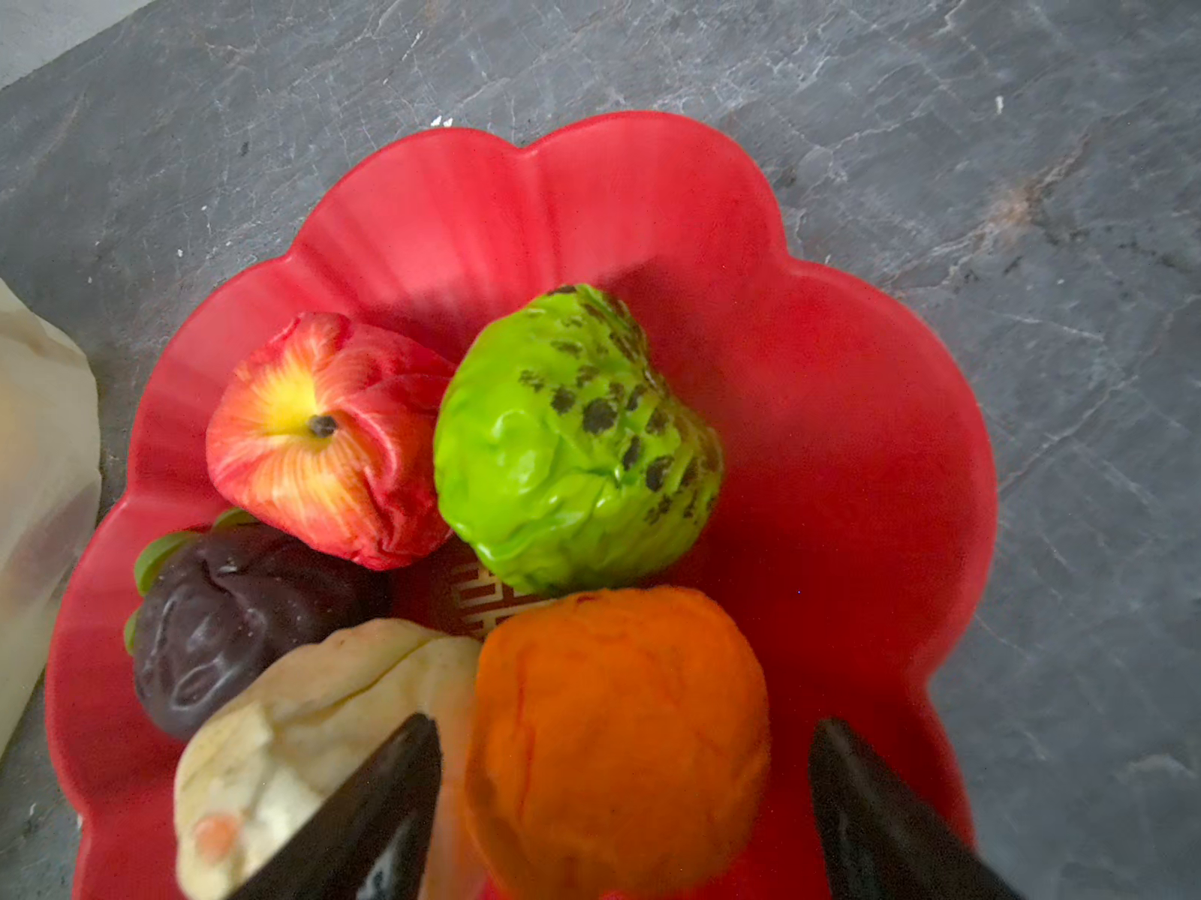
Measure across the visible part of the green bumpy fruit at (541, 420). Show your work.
Real size ≈ 6.3 cm
Edge pixels: (480, 334), (650, 573)
Apparent size = √((650 − 480)² + (573 − 334)²) = 293 px
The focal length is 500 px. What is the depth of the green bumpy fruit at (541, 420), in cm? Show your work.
Depth = focal length × real size / apparent size = 500 × 6.3 / 293 = 10.8 cm
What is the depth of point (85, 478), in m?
0.23
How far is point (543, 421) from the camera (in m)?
0.10
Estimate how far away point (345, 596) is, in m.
0.15
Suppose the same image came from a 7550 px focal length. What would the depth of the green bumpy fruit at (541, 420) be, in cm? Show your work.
Depth = focal length × real size / apparent size = 7550 × 6.3 / 293 = 162.3 cm
